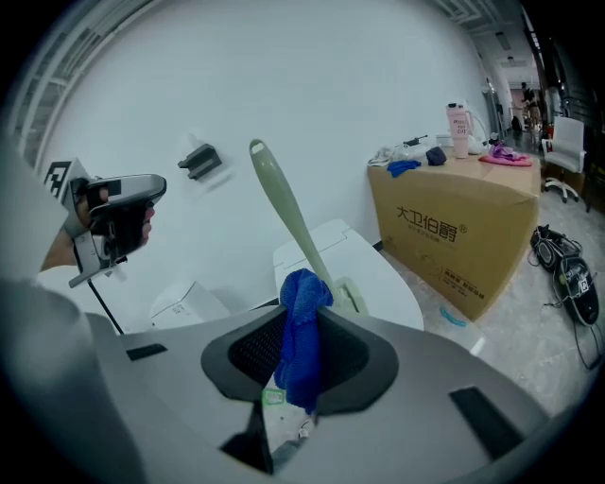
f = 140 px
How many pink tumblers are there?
There is one pink tumbler.

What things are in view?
Blue cloth, green-handled brush, white toilet, cardboard box, pink tumbler, white chair, hand-held device, black bag-like item

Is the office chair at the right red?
No, the office chair at the right is white.

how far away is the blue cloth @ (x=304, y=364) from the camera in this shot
The blue cloth @ (x=304, y=364) sits about 85mm away.

